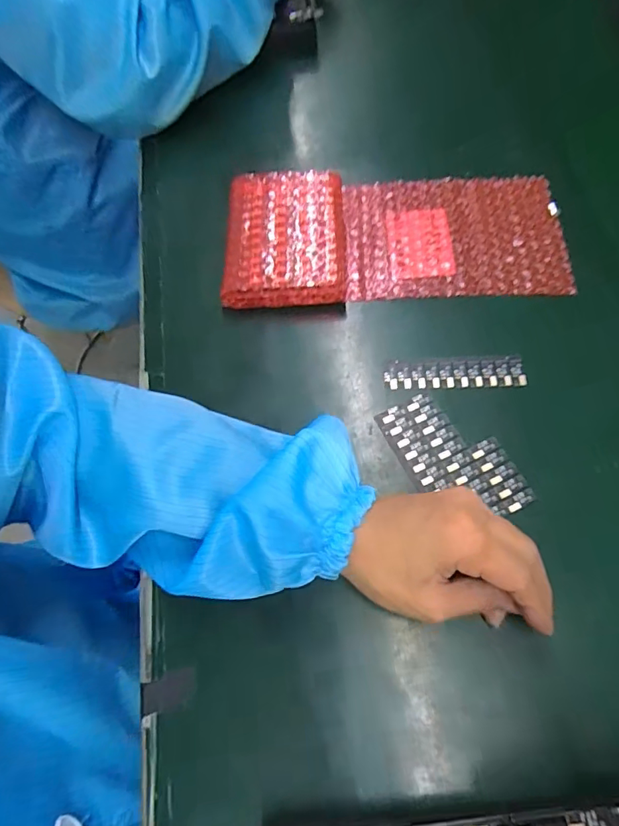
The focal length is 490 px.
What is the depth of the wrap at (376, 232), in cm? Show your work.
Edges: (226, 239), (564, 239)
Physical size ≈ 27.9 cm
Size in pixels = 564 − 226 = 338 px
Depth = focal length × physical size ÷ size in pixels = 490 × 27.9 ÷ 338 = 40.4 cm
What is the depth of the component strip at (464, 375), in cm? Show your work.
Edges: (383, 376), (524, 372)
Physical size ≈ 10.3 cm
Size in pixels = √((524 − 383)² + (376 − 372)²) = 141 px
Depth = focal length × physical size ÷ size in pixels = 490 × 10.3 ÷ 141 = 35.8 cm
